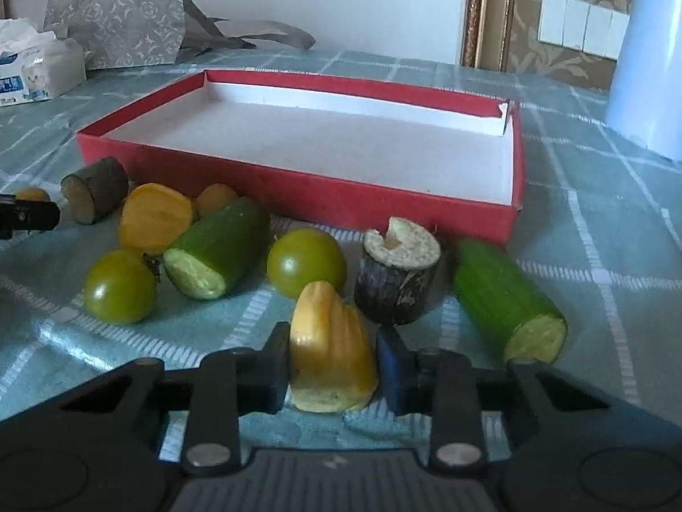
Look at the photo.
<question>Compute the position of the cut stub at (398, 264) relative to the camera in millimetres. Axis convention: x right, y down, z forward.</question>
<answer>(27, 15, 172)</answer>
<question>What is the position of the light blue kettle in millimetres, measured from the camera along the axes x right, y down, z forward?</question>
<answer>(381, -141, 363)</answer>
